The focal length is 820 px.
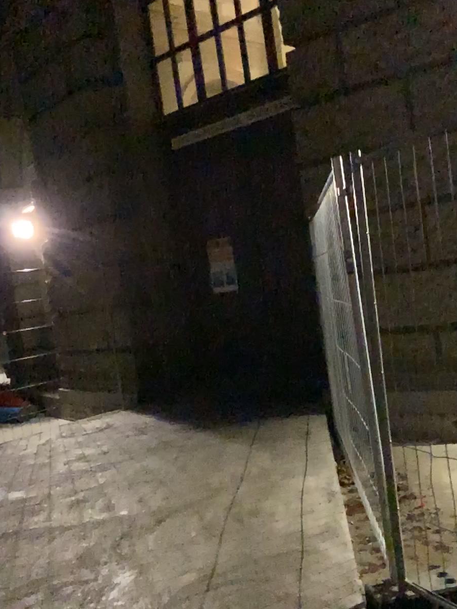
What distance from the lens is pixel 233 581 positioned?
3.73m

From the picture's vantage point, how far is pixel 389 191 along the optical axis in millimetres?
3201

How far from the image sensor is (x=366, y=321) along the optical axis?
3.46m

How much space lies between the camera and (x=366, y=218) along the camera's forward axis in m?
3.34

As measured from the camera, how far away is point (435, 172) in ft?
9.49

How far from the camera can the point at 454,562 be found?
355 centimetres

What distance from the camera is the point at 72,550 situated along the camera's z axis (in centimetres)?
443

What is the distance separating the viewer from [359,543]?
155 inches
